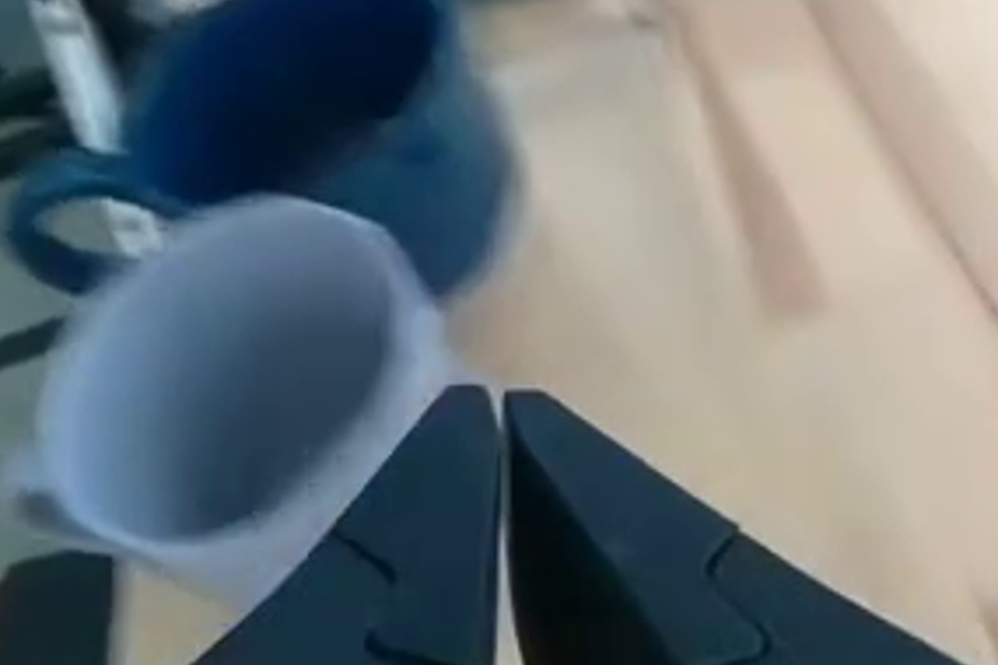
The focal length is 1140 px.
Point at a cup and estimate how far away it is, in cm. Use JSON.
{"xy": [253, 362], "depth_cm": 27.0}
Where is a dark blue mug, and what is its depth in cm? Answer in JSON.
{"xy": [306, 92], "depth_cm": 36.1}
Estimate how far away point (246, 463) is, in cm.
26.9
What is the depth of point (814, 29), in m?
0.586
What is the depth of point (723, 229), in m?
0.530
